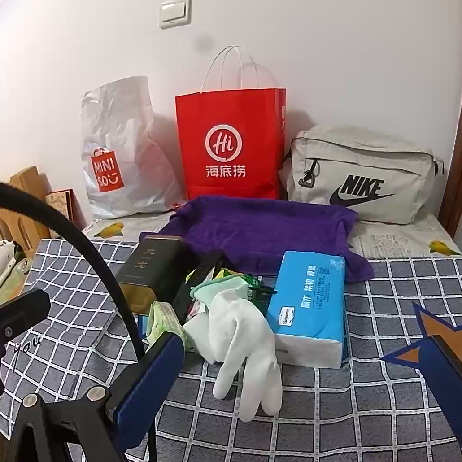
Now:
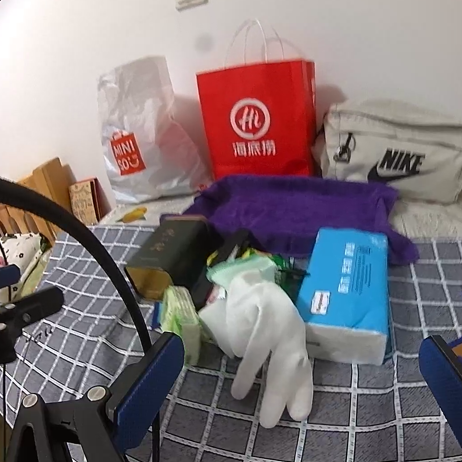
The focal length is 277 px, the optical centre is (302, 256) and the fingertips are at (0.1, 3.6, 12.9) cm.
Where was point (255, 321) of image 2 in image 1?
[233, 332]
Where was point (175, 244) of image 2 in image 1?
[157, 263]
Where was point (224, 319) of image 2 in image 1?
[205, 331]
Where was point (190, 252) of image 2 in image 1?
[171, 271]
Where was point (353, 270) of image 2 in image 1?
[314, 288]
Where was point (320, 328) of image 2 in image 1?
[286, 337]
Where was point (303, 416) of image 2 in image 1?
[275, 412]
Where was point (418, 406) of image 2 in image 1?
[372, 402]
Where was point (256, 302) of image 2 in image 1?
[234, 316]
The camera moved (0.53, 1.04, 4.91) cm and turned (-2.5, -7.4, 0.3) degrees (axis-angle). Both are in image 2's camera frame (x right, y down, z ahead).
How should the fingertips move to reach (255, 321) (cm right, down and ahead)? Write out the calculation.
Match in image 1: (233, 332)
Lens distortion: too large to triangulate
Depth by eye: about 21.4 cm
Right of the camera: about -3.8 cm
Down from the camera: about 5.2 cm
Offset = (right, down, depth) - fingertips = (-3.8, 5.2, 21.4) - (0.1, 3.6, 12.9) = (-3.9, 1.6, 8.5) cm
If I closed now, would that point be between the fingertips? no
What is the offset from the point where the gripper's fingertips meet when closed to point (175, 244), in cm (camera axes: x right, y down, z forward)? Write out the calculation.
Match in image 1: (157, 263)
Lens distortion: too large to triangulate
Depth by eye: about 32.8 cm
Right of the camera: about -16.2 cm
Down from the camera: about -1.5 cm
Offset = (right, down, depth) - fingertips = (-16.2, -1.5, 32.8) - (0.1, 3.6, 12.9) = (-16.3, -5.1, 19.9) cm
If I closed now, would that point be between the fingertips? no
